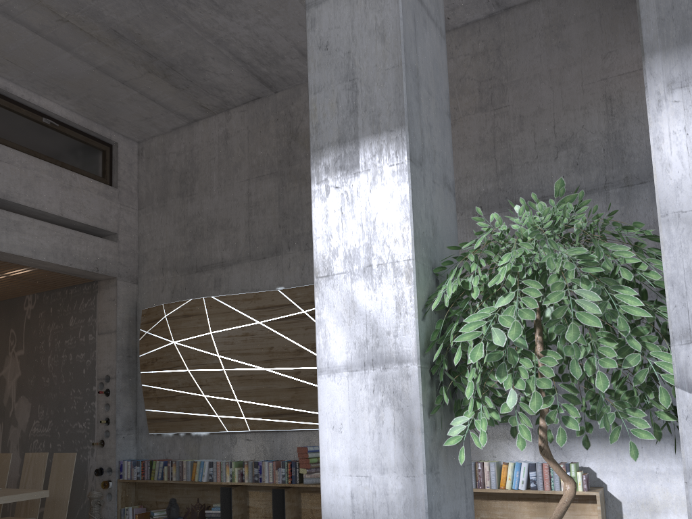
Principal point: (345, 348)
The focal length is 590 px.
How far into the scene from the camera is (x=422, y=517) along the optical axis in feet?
6.33

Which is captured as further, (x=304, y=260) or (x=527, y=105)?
(x=304, y=260)

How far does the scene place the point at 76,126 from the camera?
23.2 ft

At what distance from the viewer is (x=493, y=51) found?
5519 mm

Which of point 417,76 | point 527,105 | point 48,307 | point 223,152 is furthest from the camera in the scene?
point 48,307

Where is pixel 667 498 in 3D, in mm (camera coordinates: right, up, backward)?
(2467, -1148, -4549)

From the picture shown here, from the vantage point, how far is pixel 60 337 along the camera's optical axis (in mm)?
7748

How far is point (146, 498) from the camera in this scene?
7.20 meters

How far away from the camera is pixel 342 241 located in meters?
2.16

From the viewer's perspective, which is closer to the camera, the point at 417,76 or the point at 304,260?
the point at 417,76

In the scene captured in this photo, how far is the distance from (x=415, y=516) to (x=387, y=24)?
174 cm

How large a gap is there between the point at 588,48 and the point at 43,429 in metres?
7.55

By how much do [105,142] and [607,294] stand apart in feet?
23.6

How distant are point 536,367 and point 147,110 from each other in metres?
6.68

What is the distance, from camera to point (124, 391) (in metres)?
7.26

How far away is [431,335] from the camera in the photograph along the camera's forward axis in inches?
79.0

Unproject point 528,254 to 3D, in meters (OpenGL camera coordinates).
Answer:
(0.55, 0.29, -1.79)

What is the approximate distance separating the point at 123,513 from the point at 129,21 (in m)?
5.23

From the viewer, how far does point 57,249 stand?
6621 mm

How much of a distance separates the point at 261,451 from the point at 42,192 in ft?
12.2

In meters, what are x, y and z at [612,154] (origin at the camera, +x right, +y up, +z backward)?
(2.22, 1.62, -4.94)

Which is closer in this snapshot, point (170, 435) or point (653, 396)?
point (653, 396)

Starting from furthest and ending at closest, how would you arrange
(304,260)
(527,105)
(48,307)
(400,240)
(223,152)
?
1. (48,307)
2. (223,152)
3. (304,260)
4. (527,105)
5. (400,240)
